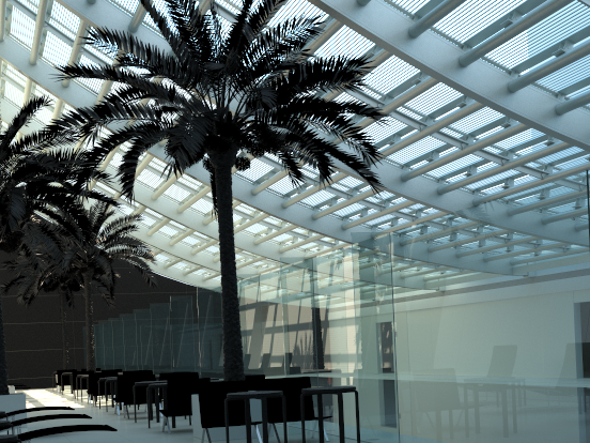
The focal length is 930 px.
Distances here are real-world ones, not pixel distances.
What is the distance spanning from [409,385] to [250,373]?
604cm

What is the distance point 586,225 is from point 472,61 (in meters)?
7.81

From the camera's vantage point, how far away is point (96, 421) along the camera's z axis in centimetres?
1869

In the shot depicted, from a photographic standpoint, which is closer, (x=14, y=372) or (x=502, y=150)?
(x=502, y=150)

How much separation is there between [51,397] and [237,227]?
28.3 feet

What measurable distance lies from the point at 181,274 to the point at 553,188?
37004mm

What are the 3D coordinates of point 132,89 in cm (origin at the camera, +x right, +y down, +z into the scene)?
(-251, -200, 1489)

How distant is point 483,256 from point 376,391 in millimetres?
2623

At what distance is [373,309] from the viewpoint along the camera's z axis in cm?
1122

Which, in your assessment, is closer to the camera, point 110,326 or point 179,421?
point 179,421

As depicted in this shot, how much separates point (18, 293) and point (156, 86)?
1050 inches

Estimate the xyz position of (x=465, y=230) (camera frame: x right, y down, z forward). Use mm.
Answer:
(1761, 98, 9652)

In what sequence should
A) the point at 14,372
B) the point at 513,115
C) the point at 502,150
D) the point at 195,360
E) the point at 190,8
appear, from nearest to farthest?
the point at 190,8 → the point at 513,115 → the point at 502,150 → the point at 195,360 → the point at 14,372

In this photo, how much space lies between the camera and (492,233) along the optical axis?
9149mm

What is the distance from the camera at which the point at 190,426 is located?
16159mm

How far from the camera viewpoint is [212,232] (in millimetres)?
32498

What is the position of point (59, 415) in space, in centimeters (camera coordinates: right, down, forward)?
(-345, 283, 1348)

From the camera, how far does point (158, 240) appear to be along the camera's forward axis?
3804cm

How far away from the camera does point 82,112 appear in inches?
544

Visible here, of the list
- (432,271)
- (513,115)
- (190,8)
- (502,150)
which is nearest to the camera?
(432,271)

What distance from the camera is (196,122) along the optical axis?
42.4 feet

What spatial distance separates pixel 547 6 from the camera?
1302 cm

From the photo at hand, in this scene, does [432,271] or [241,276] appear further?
[241,276]
